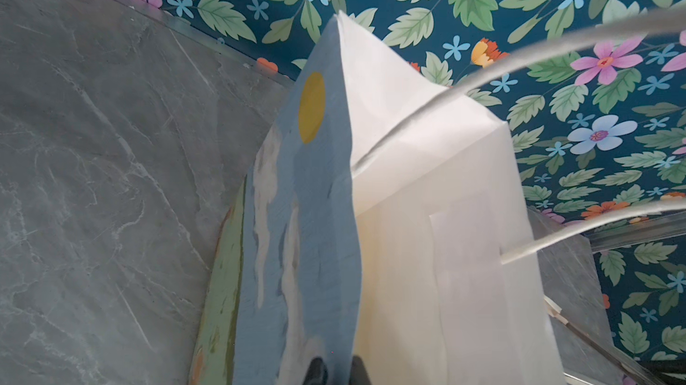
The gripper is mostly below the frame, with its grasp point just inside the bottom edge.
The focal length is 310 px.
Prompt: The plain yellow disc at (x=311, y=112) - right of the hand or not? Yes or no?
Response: No.

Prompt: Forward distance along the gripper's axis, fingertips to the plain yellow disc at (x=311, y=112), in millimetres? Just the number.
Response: 82

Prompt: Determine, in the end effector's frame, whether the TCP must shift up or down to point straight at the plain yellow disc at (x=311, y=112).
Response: up

